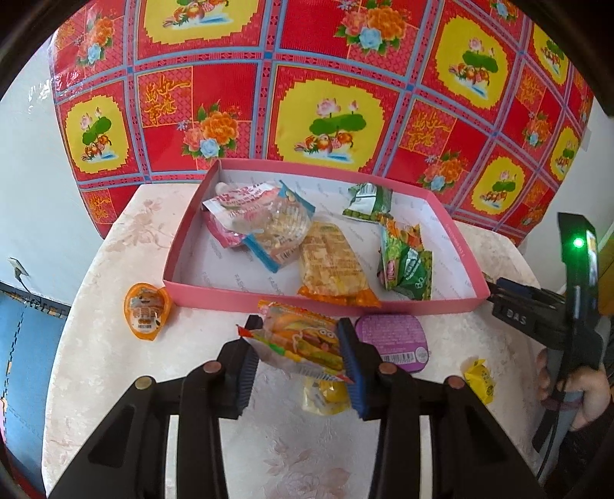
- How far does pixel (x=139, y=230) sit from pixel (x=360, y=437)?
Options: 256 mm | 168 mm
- 256 mm
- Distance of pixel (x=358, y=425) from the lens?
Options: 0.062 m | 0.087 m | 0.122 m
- 0.122 m
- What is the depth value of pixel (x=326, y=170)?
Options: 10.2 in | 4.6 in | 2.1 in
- 10.2 in
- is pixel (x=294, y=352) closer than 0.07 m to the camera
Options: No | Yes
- No
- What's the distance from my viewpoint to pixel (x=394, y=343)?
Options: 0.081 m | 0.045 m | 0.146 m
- 0.146 m
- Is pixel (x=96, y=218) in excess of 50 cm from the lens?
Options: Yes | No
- No
